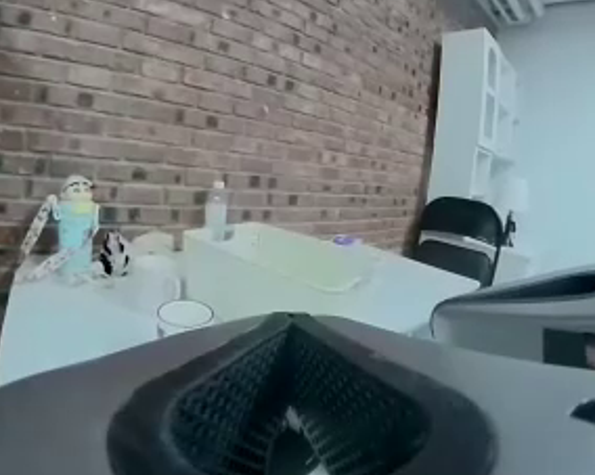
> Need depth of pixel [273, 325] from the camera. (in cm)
Roughly 11.2 cm from the viewpoint.
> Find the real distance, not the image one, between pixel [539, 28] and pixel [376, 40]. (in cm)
Looks like 202.7 cm.
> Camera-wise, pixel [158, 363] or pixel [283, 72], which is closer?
The closer one is pixel [158, 363].
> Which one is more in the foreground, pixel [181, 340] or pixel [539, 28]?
It's pixel [181, 340].
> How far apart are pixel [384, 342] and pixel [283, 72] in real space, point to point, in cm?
It comes to 106.9 cm.
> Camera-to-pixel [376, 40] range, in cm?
It's roughly 123.5 cm from the lens.
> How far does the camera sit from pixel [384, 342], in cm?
It's about 9.7 cm away.
